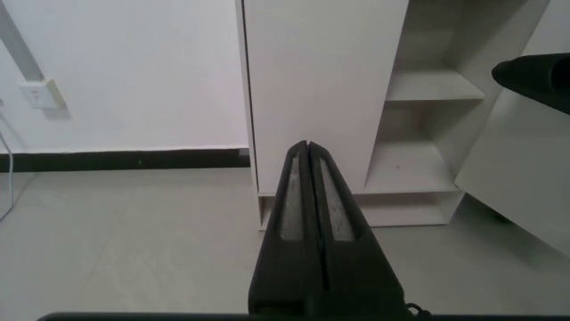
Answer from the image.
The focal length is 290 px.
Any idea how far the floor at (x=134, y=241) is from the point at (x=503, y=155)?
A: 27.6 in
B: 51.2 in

A

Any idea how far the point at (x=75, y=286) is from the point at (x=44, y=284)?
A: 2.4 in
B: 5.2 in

A

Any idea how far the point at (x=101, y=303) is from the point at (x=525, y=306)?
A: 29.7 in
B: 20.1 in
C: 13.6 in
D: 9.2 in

A

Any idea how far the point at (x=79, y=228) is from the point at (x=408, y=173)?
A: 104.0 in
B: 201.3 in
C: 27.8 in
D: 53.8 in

C

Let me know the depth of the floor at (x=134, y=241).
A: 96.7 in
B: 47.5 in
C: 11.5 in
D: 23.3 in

D

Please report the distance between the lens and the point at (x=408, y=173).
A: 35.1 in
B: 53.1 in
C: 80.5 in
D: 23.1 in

D

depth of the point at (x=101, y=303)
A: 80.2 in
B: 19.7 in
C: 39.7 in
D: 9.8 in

B

